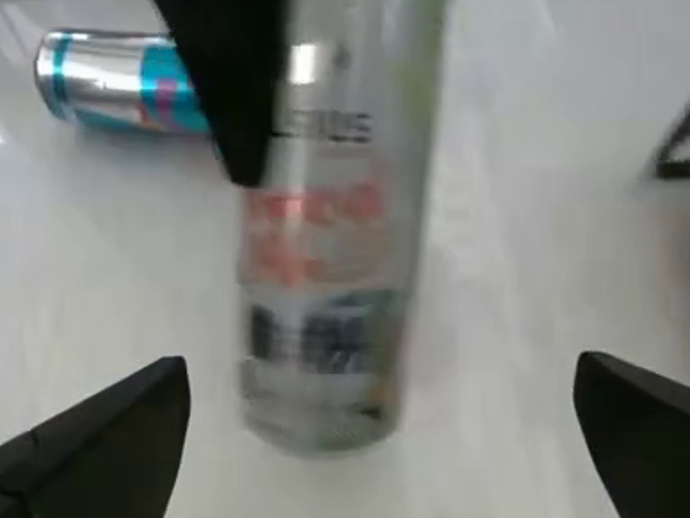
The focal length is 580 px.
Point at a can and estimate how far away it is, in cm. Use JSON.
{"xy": [112, 82], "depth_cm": 30.3}
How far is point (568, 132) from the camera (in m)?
0.318
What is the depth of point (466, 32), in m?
0.356
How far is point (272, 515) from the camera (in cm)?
24.9
